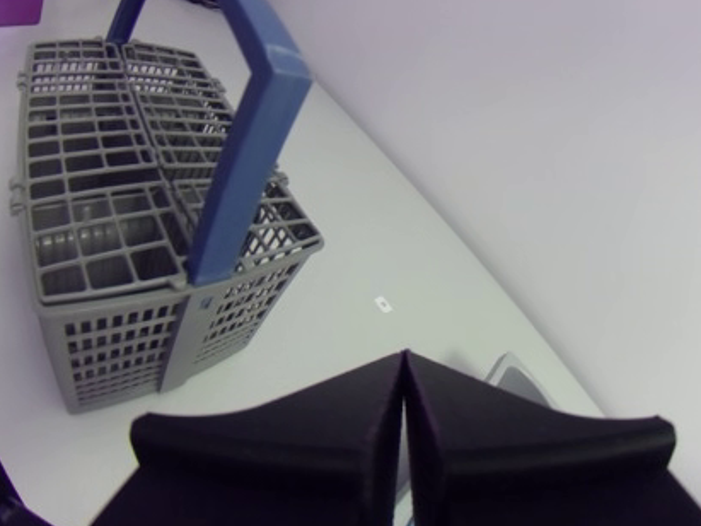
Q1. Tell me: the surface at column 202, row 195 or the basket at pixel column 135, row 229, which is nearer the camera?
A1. basket at pixel column 135, row 229

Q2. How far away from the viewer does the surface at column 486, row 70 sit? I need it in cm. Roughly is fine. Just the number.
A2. 53

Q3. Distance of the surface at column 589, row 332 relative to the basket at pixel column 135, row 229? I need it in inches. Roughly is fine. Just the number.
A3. 24

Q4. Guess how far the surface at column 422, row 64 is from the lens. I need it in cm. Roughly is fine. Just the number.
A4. 60

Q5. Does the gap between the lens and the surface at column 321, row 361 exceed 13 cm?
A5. yep

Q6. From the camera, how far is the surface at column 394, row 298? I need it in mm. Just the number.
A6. 416

